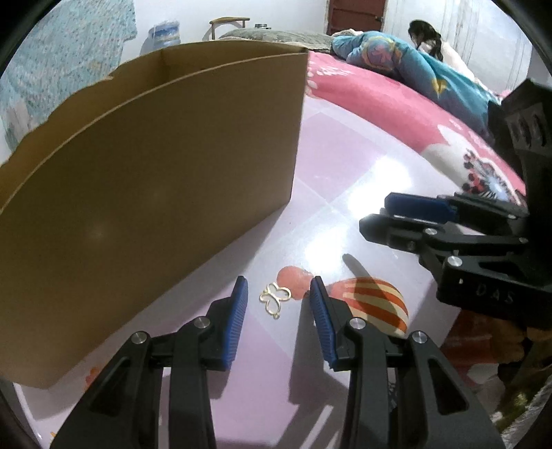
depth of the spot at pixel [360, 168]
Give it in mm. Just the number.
189
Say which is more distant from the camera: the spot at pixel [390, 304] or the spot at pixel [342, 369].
spot at pixel [390, 304]
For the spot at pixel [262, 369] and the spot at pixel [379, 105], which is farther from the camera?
spot at pixel [379, 105]
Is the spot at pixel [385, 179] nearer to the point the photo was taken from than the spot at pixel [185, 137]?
no
